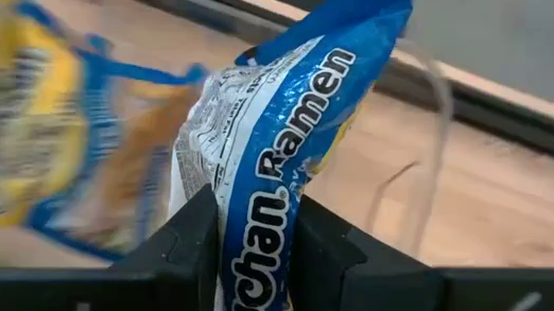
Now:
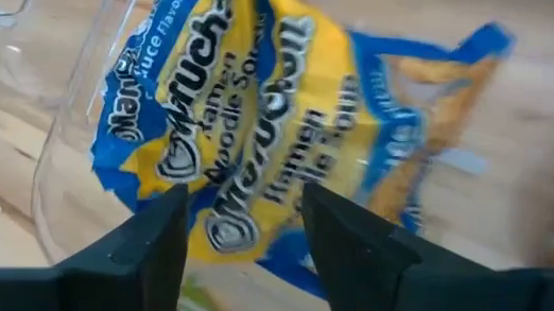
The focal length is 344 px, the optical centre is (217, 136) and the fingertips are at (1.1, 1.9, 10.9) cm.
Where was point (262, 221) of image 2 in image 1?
[8, 190]
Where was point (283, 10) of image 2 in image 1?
[31, 43]
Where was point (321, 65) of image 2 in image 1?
[50, 83]
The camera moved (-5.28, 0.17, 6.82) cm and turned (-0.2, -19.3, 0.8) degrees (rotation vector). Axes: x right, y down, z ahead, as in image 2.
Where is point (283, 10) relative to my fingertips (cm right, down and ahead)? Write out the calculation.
In image 1: (31, 43)
Lens distortion: small
Corrected for the turn = (31, 43) rotated by (0.2, 19.3, -0.8) degrees = (161, 54)
Disparity in x = 161 - 283 = -122 px
Pixels from centre = 161 - 217 = -56 px
Depth = (focal length * move right - pixels from centre * move ahead) / disparity = (344 * (-5.28) - (-56) * 6.82) / (-122) = (-1816.32 - (-381.92)) / (-122) = -1434.4 / (-122) = 11.8 cm
Right of the camera = (x - centre x) * depth / focal length = (283 - 217) * 11.8 / 344 = 2.3 cm
Down from the camera = (y - centre y) * depth / focal length = (10 - 136) * 11.8 / 344 = -4.3 cm
Offset = (right, down, depth) - fingertips = (2.3, -4.3, 11.8) - (1.1, 1.9, 10.9) = (1.2, -6.2, 0.9) cm
Between the fingers? no
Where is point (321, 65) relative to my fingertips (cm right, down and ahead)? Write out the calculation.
In image 1: (50, 83)
Lens distortion: small
Corrected for the turn = (50, 83) rotated by (0.2, 19.3, -0.8) degrees = (177, 88)
Disparity in x = 177 - 321 = -144 px
Pixels from centre = 177 - 217 = -40 px
Depth = (focal length * move right - pixels from centre * move ahead) / disparity = (344 * (-5.28) - (-40) * 6.82) / (-144) = (-1816.32 - (-272.8)) / (-144) = -1543.52 / (-144) = 10.7 cm
Right of the camera = (x - centre x) * depth / focal length = (321 - 217) * 10.7 / 344 = 3.2 cm
Down from the camera = (y - centre y) * depth / focal length = (65 - 136) * 10.7 / 344 = -2.2 cm
Offset = (right, down, depth) - fingertips = (3.2, -2.2, 10.7) - (1.1, 1.9, 10.9) = (2.1, -4.1, -0.2) cm
Between the fingers? no
